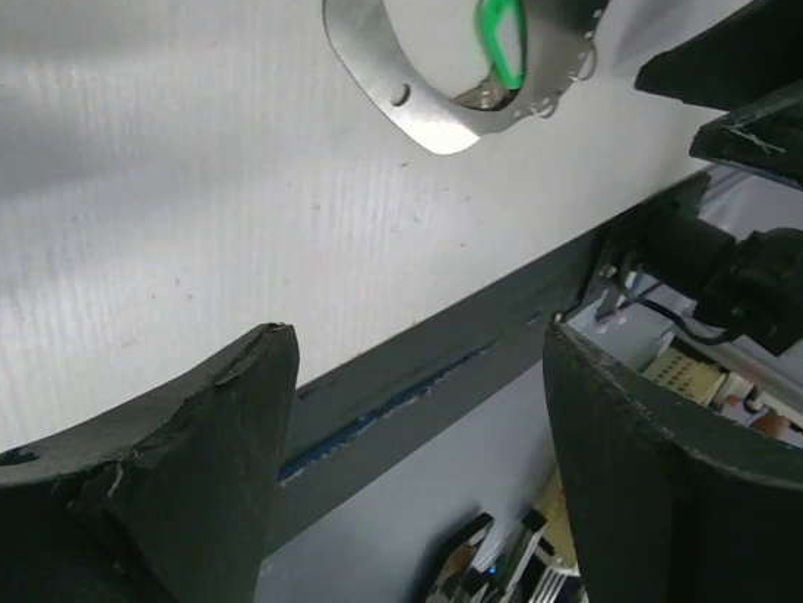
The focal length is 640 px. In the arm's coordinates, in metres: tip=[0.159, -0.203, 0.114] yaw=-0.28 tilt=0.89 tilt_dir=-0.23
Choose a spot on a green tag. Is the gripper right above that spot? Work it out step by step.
Green tag: at (502, 16)
Going straight down, the gripper lands at: (190, 181)
Offset right in the picture ≈ 0.142 m
Offset up in the picture ≈ -0.002 m
Picture right, in the arm's axes = (cos(yaw), sin(yaw)) = (cos(-0.28), sin(-0.28)) = (0.961, -0.276)
Picture up, in the arm's axes = (-sin(yaw), cos(yaw)) = (0.276, 0.961)
Move = offset right × picture right + offset up × picture up = 0.142 × (0.961, -0.276) + (-0.002) × (0.276, 0.961) = (0.136, -0.041) m
Target = tip + move = (0.159, -0.203) + (0.136, -0.041) = (0.295, -0.244) m
Length of the move = √(0.136² + (-0.041)²) = 0.142 m
Lined up (within 0.02 m)? 0.142 ≥ 0.02, so no
